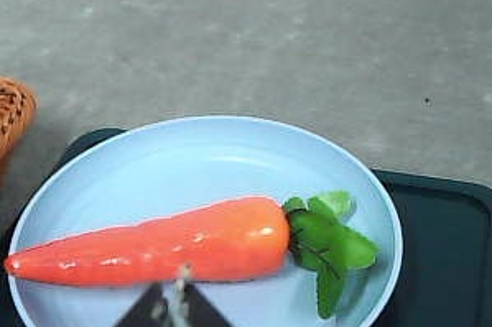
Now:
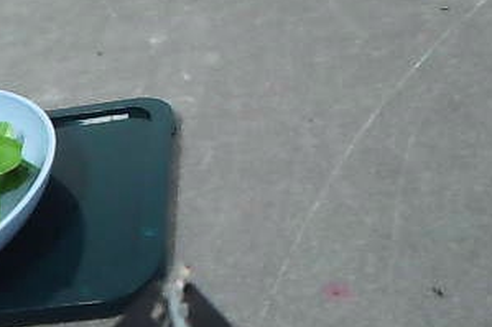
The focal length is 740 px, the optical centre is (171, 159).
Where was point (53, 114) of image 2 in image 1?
[382, 178]
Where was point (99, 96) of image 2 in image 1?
[426, 160]
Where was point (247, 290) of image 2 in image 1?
out of view
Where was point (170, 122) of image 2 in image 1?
out of view
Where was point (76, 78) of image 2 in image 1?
[401, 126]
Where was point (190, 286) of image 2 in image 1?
on the gripper
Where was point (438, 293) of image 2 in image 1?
out of view
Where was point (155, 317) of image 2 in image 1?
on the gripper
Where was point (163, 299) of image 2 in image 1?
on the gripper
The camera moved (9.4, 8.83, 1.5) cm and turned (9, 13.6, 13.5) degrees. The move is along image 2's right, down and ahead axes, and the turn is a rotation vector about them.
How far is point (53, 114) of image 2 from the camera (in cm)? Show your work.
Match in image 1: (382, 178)
Lens distortion: small
Without the rotation = (382, 178) rotated by (-9, -13.6, -13.5) degrees = (216, 264)
Disparity in x = 216 − 53 = 163 px
Pixels from centre = 216 − 171 = 45 px
Depth = (focal length × move right − pixels from centre × move ahead) / disparity = (740 × 9.4 − 45 × 1.5) / 163 = (6956 − 67.5) / 163 = 6888.5 / 163 = 42.3 cm
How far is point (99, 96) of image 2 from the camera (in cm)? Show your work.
Match in image 1: (426, 160)
Lens distortion: small
Without the rotation = (426, 160) rotated by (-9, -13.6, -13.5) degrees = (250, 236)
Disparity in x = 250 − 99 = 151 px
Pixels from centre = 250 − 171 = 79 px
Depth = (focal length × move right − pixels from centre × move ahead) / disparity = (740 × 9.4 − 79 × 1.5) / 151 = (6956 − 118.5) / 151 = 6837.5 / 151 = 45.3 cm
